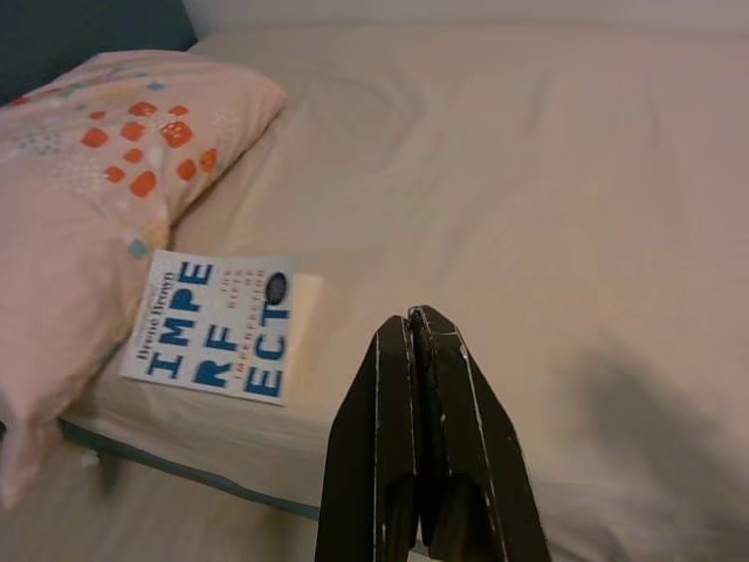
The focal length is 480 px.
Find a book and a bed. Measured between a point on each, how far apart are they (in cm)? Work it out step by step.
Book: at (220, 327), depth: about 49.4 cm
Bed: at (492, 199), depth: about 57.2 cm
Offset across the image: about 33.2 cm
Depth offset = 57.2 - 49.4 = 7.8 cm
Distance = sqrt(offset across the image^2 + depth offset^2) = sqrt(33.2^2 + 7.8^2) = 34.1 cm
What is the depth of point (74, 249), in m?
0.486
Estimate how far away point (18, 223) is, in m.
0.474
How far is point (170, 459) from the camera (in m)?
0.596
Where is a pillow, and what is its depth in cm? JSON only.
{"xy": [82, 176], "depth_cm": 53.3}
